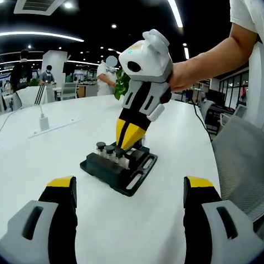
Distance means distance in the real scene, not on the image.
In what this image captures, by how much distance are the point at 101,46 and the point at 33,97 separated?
15.267ft

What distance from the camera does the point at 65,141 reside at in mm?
348

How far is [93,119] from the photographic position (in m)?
0.590

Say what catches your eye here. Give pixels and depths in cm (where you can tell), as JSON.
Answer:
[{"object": "vise", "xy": [131, 176], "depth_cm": 23.8}, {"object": "mesh chair", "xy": [257, 165]}]

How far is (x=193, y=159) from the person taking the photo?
329 mm

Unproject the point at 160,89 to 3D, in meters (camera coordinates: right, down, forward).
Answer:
(0.046, -0.068, 0.176)

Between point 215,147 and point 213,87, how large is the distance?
6788mm

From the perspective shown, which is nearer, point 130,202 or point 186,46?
point 130,202

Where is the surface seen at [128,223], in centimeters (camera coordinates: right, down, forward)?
(-0.4, 14.2, 14.2)

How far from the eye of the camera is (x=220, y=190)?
7.95 inches

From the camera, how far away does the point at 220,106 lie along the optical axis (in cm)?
232.5

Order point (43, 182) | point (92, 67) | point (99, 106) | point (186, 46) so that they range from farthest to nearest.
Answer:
point (92, 67)
point (186, 46)
point (99, 106)
point (43, 182)

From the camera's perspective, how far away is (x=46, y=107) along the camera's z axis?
751mm

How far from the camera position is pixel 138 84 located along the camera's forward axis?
0.205 metres

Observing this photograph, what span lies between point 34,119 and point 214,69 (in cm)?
78.8

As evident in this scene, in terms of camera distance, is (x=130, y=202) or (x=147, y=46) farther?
(x=130, y=202)

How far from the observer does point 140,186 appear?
8.74 inches

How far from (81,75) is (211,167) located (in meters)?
6.294
